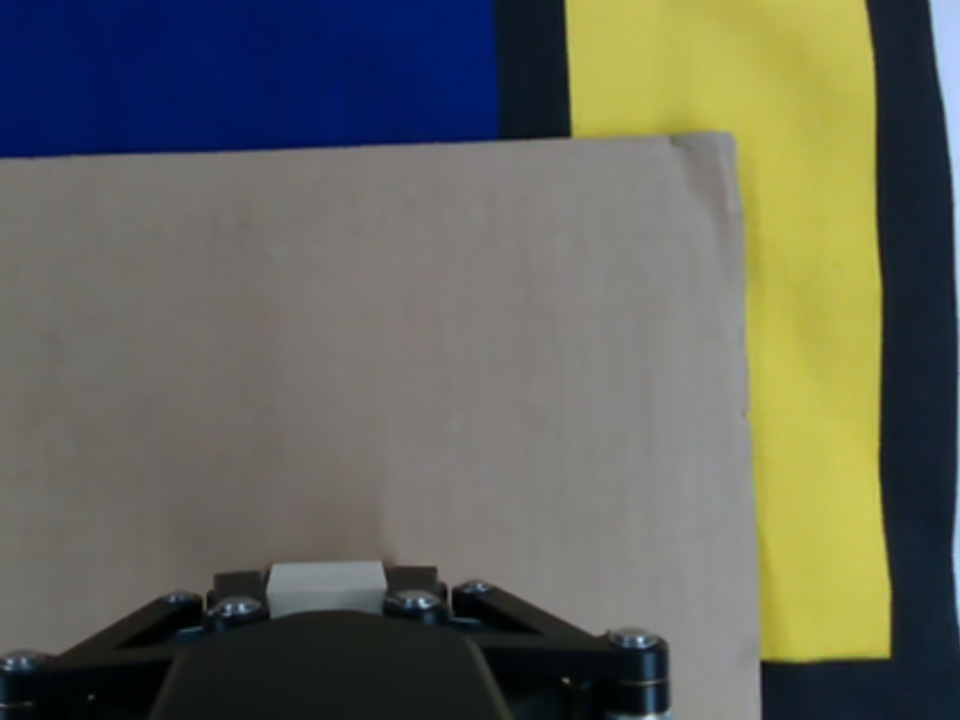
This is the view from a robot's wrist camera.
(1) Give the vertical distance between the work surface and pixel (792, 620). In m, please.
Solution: 0.000 meters
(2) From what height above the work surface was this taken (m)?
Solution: 0.291 meters
